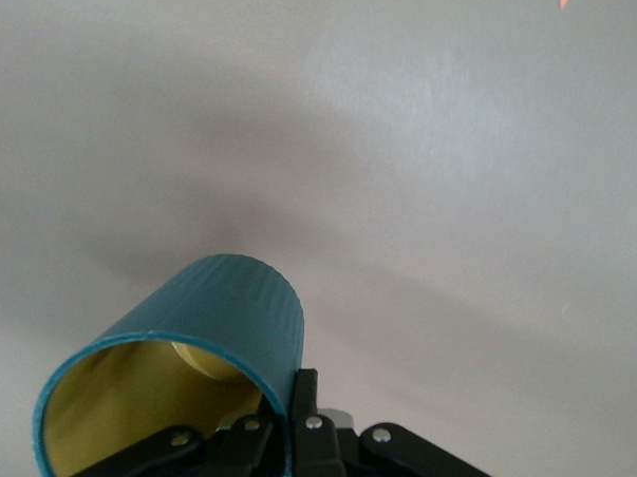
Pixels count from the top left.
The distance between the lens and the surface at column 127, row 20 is 27 cm.
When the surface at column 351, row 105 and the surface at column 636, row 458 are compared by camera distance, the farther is the surface at column 636, row 458.
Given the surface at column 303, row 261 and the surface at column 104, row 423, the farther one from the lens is the surface at column 303, row 261.
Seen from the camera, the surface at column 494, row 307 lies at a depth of 32 cm.
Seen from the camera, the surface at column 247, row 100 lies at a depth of 29 cm.
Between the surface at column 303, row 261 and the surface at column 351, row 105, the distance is 12 cm.
